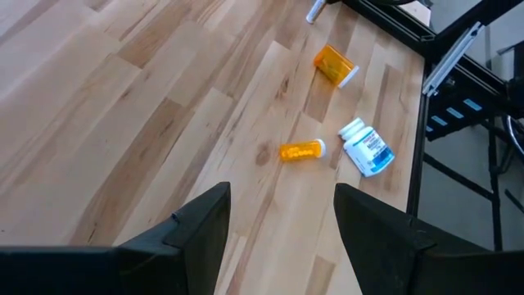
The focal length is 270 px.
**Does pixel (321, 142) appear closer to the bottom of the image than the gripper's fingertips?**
No.

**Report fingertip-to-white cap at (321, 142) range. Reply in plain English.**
Distance is 284 millimetres.

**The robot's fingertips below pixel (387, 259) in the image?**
No.

